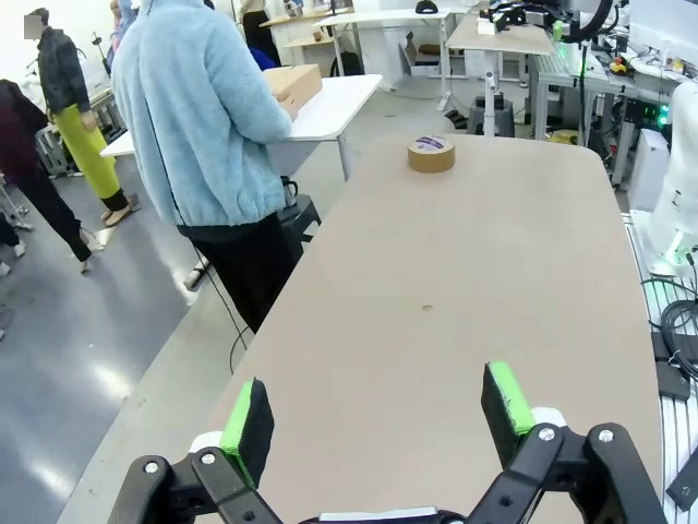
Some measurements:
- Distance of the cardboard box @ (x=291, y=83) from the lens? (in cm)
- It's roughly 121.9 centimetres from the lens.
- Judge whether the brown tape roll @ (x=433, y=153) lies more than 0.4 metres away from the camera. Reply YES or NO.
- YES
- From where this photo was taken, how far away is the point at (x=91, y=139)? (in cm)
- It's roughly 222.9 centimetres from the lens.
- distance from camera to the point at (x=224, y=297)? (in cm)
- I'd say 198.0 centimetres.
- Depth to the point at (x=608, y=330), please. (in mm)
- Its depth is about 488 millimetres.
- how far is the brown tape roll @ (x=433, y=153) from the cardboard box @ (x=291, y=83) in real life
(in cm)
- Around 65.8 centimetres.
